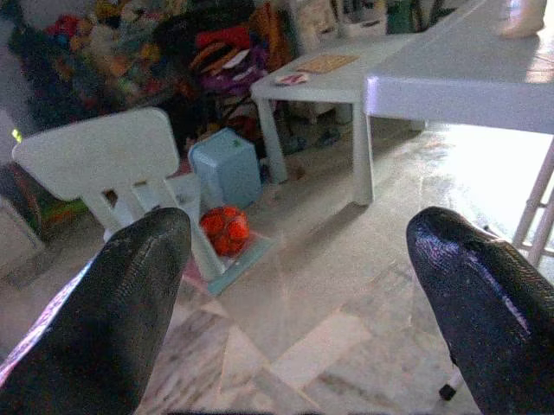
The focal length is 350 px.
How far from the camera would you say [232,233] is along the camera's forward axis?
109.4 centimetres

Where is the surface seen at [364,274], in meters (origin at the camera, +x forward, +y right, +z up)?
(1.009, 0.255, -0.193)

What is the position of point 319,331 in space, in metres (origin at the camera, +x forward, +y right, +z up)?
(0.902, 0.110, -0.322)

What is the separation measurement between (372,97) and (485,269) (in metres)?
0.323

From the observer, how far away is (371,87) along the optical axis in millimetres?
357

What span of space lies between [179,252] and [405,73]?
0.342 metres

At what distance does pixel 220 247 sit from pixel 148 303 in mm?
1042

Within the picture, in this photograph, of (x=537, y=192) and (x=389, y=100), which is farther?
(x=537, y=192)

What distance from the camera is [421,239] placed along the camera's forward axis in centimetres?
8.9

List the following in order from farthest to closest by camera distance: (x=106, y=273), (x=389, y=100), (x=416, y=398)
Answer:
(x=416, y=398) > (x=389, y=100) > (x=106, y=273)

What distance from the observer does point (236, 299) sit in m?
1.032

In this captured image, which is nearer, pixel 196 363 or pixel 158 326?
pixel 158 326

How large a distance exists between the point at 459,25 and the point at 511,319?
1.835 ft

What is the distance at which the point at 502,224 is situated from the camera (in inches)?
40.74

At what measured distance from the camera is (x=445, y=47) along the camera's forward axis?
0.413m

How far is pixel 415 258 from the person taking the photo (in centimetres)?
9.4

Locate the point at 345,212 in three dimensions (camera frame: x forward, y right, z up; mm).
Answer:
(1246, 245, -14)

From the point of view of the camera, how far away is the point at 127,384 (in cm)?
6.5

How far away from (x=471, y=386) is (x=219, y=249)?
1058mm

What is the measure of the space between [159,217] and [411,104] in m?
0.318

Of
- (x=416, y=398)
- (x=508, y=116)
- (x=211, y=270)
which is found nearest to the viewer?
(x=508, y=116)

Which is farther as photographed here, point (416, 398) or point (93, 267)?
point (416, 398)

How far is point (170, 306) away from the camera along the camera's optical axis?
0.088 meters
